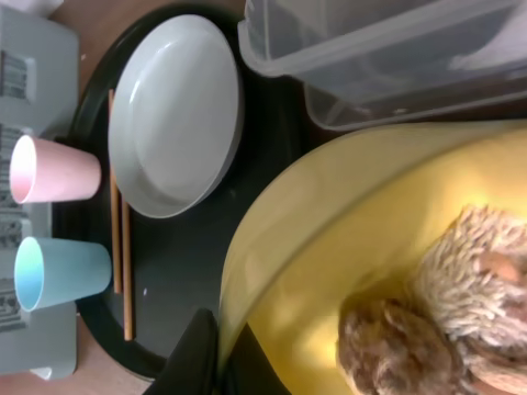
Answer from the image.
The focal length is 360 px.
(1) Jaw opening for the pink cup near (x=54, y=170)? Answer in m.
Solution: About 0.066 m, judging by the image.
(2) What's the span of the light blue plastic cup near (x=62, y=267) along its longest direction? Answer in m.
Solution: I'd say 0.103 m.
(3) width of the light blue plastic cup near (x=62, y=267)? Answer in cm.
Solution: Roughly 6.6 cm.
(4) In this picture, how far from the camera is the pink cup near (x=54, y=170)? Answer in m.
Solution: I'd estimate 0.386 m.
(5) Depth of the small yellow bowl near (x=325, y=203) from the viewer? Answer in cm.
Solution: It's about 8.1 cm away.
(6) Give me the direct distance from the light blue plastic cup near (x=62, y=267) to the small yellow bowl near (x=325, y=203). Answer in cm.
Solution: I get 34.7 cm.
